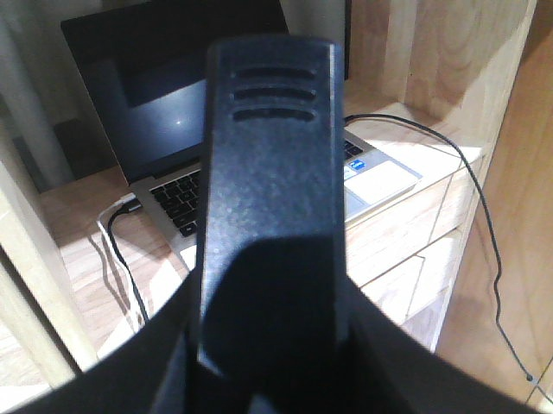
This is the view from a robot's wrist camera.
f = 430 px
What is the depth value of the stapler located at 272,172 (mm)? Approx. 88mm.
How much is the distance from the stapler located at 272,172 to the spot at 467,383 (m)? Approx. 0.050m.
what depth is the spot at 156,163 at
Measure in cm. Approx. 59.3cm.
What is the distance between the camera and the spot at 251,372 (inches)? Approx. 3.0in.
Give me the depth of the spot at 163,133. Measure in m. Approx. 0.592m.
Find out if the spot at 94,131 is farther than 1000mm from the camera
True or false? False.
